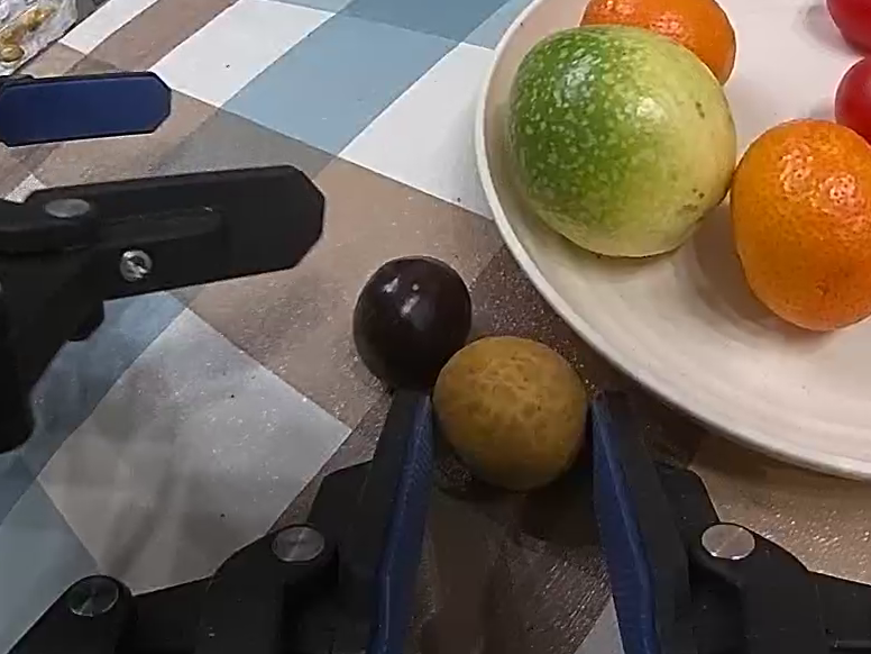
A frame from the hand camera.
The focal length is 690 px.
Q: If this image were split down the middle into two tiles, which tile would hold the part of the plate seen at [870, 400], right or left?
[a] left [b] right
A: b
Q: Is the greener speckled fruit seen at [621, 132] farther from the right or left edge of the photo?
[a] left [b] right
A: a
